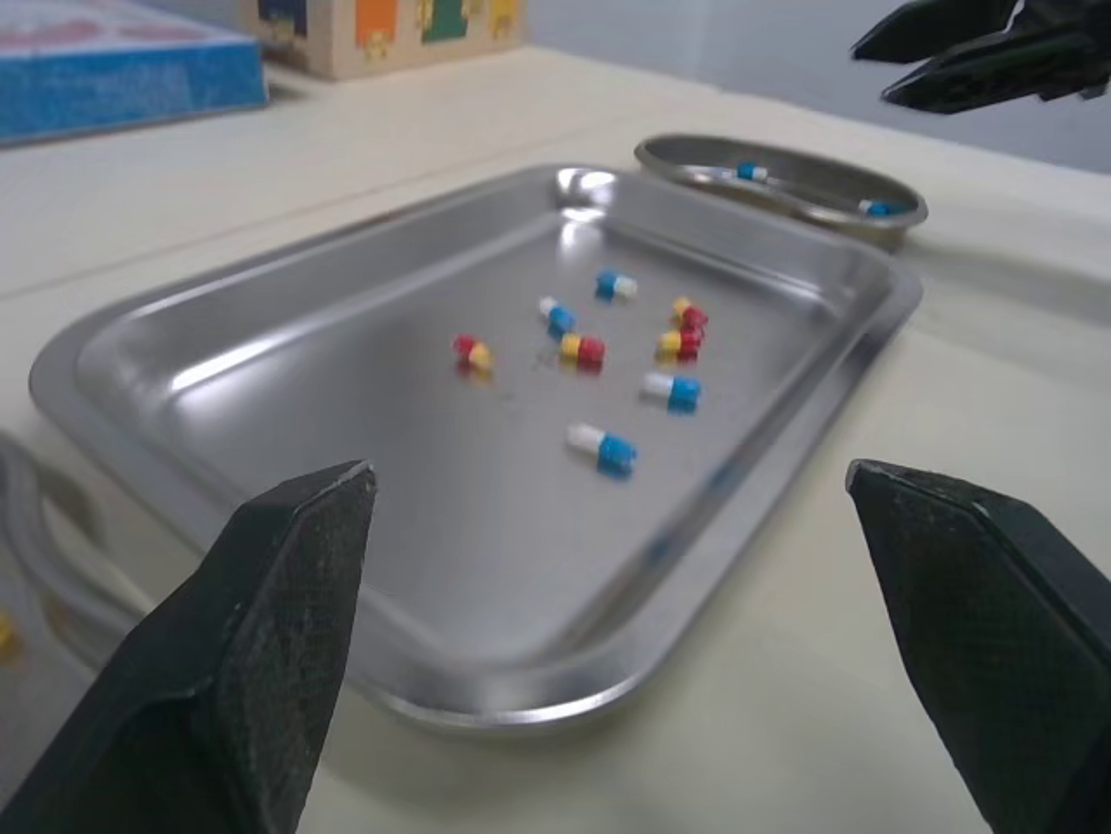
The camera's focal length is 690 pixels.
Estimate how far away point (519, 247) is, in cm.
34.8
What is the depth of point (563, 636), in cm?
16.2
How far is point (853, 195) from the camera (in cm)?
44.0
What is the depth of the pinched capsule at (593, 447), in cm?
22.4
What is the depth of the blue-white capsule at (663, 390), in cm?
24.6
